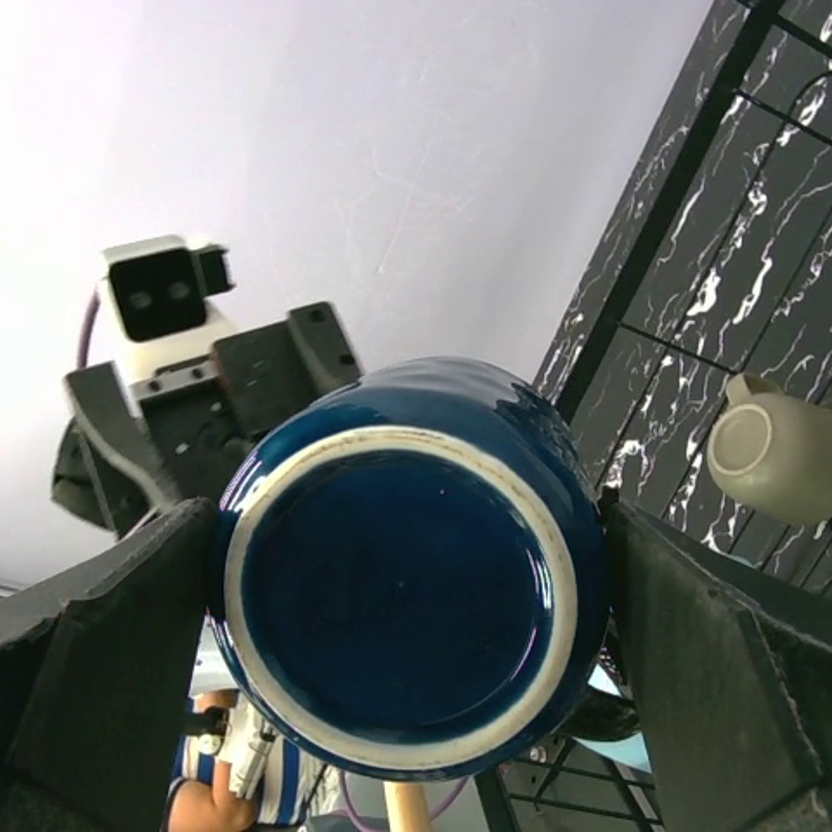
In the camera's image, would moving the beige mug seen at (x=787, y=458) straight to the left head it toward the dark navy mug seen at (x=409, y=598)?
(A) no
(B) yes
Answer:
(B)
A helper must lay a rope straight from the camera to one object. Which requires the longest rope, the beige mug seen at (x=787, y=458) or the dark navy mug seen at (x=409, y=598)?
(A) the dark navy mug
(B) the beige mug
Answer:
(B)
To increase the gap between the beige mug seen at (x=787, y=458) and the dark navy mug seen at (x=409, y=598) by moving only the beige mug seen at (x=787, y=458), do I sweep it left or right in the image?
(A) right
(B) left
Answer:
(A)
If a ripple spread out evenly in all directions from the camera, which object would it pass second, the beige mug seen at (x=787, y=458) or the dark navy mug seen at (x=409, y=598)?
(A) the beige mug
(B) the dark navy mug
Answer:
(A)
